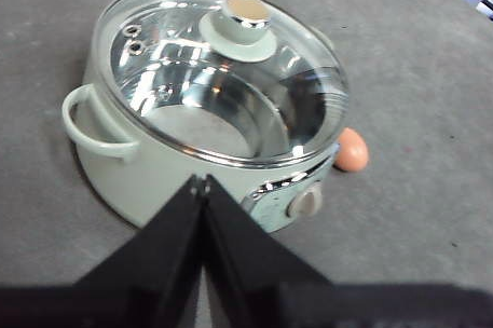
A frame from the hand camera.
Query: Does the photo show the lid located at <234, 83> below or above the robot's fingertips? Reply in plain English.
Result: In the photo, the lid located at <234, 83> is above the robot's fingertips.
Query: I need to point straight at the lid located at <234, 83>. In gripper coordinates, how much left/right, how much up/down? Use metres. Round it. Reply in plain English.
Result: In the gripper's own frame, pointing the fingers straight at the lid located at <234, 83> calls for a shift of 0.04 metres right and 0.11 metres down.
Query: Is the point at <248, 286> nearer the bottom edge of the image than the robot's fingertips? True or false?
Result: True.
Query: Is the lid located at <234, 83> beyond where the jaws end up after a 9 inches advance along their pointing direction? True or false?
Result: true
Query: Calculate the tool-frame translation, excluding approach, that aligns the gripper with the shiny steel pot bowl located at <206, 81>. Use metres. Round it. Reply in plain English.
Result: To center the shiny steel pot bowl located at <206, 81> on the tool axis, the gripper moves 0.01 metres right and 0.11 metres down.
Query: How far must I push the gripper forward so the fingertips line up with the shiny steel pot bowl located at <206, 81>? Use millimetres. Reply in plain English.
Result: The approach-axis offset between the TCP and the shiny steel pot bowl located at <206, 81> is 409 millimetres.
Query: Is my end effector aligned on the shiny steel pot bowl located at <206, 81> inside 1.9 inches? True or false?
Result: false
